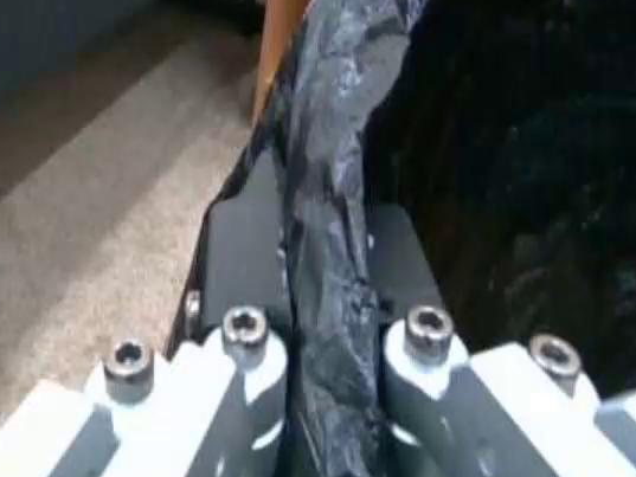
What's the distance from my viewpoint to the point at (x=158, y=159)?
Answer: It's roughly 83.1 centimetres from the lens.
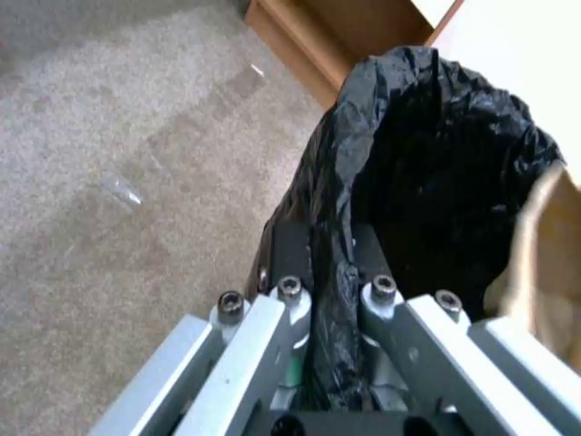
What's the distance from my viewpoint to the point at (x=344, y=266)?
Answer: It's roughly 9.5 centimetres from the lens.
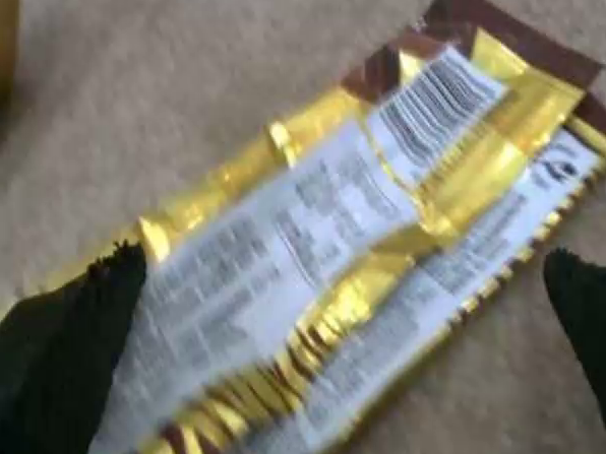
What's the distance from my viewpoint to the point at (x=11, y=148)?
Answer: It's roughly 21.7 centimetres from the lens.
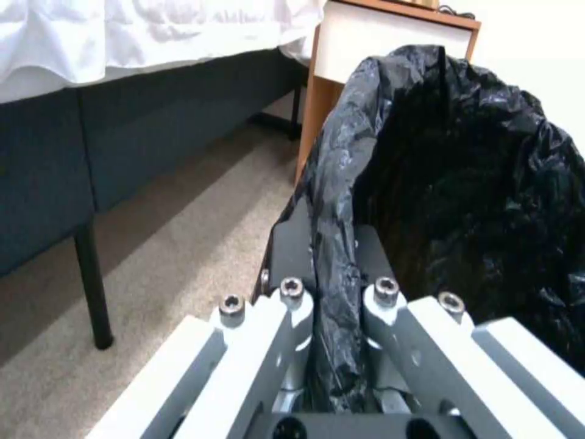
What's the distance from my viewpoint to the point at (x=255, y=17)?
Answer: It's roughly 55.2 centimetres from the lens.
